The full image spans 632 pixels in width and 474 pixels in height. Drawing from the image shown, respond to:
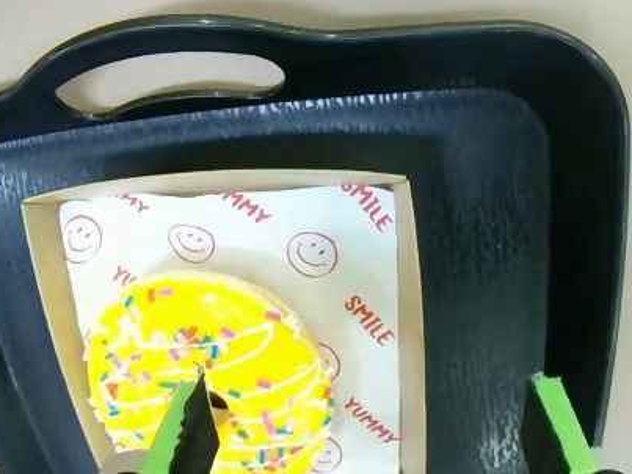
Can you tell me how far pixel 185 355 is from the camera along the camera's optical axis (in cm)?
18.4

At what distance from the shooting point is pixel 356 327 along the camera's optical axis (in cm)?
19.1

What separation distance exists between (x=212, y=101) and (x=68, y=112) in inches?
2.23

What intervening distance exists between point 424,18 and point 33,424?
0.27 meters

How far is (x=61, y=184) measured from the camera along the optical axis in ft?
0.70

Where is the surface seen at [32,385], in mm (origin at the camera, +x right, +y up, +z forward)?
(-144, -74, 256)

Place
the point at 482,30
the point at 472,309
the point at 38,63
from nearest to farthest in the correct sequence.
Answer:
1. the point at 482,30
2. the point at 38,63
3. the point at 472,309

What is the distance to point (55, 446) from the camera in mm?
267

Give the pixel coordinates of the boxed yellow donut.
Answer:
[218, 386]

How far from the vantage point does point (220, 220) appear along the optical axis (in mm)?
186

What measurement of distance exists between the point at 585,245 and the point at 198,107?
0.14 meters

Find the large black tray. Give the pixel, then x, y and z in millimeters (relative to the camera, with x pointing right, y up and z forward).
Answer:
(513,207), at (66, 10, 181)

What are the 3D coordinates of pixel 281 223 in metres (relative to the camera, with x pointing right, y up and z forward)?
(-0.011, 0.004, 0.184)

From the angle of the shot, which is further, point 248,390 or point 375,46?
point 248,390

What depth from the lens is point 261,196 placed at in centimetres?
18.2

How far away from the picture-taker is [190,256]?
19.0cm

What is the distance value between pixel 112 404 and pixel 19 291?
0.08 m

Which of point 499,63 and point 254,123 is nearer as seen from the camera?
point 499,63

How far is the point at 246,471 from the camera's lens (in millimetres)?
193
